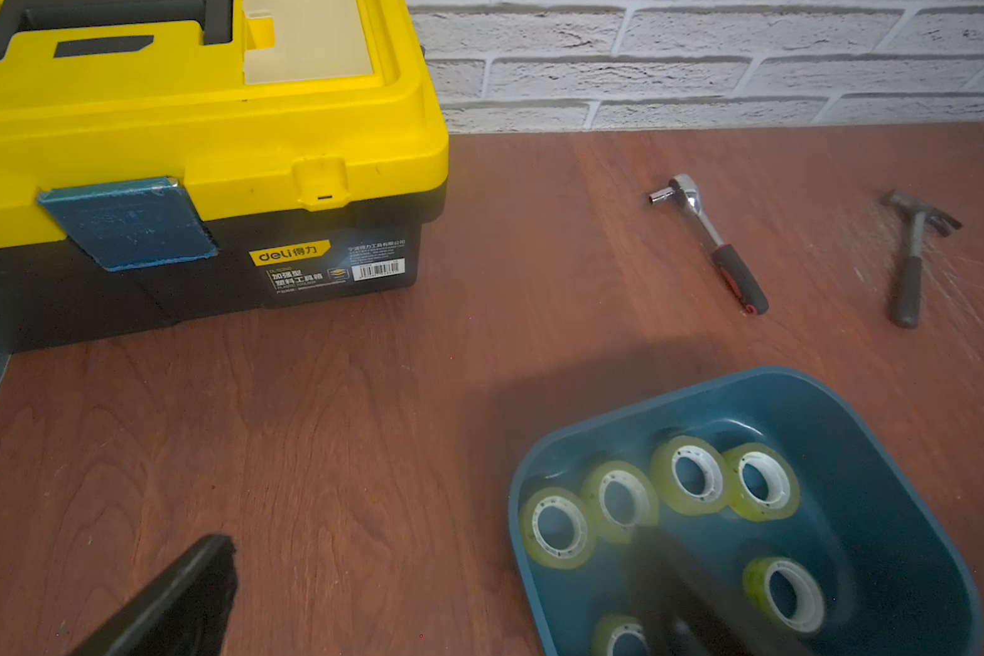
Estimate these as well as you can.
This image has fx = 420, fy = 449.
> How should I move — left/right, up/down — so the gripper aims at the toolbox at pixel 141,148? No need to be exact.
15 centimetres to the left, 6 centimetres up
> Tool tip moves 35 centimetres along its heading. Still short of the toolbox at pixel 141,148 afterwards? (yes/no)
no
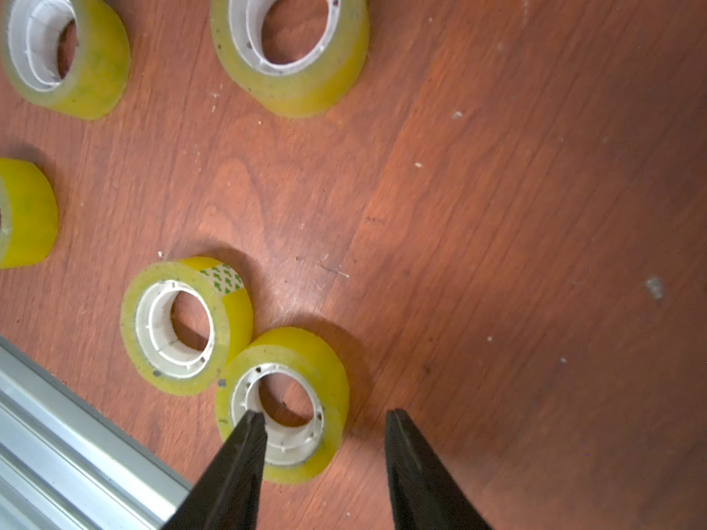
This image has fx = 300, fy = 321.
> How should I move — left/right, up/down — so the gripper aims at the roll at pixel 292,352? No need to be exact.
1 centimetre to the left, 2 centimetres up
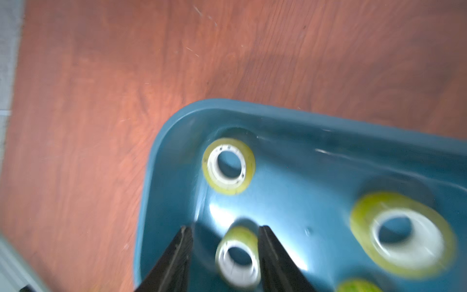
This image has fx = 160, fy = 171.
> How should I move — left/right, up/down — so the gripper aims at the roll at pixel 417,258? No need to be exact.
12 centimetres to the right, 2 centimetres down
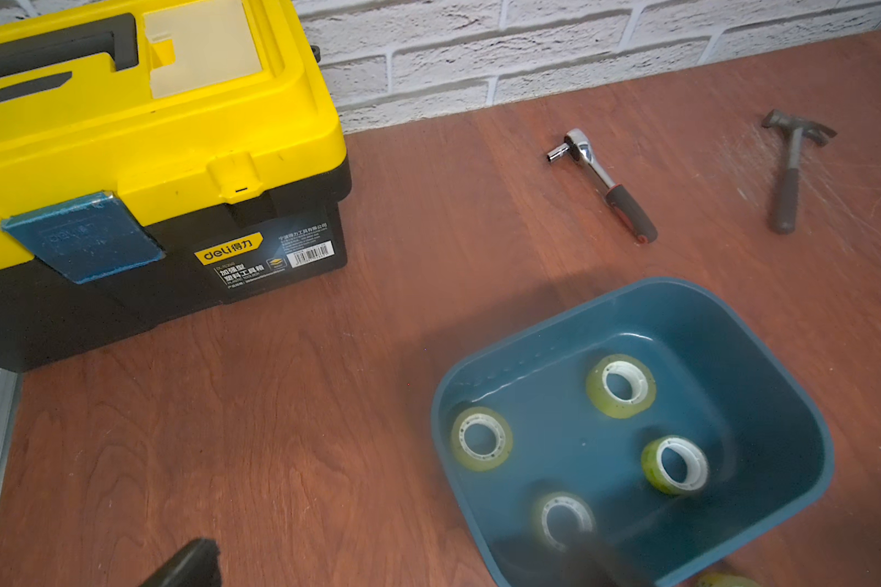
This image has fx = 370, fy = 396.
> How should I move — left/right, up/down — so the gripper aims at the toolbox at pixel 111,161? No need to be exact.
17 centimetres to the left, 8 centimetres up
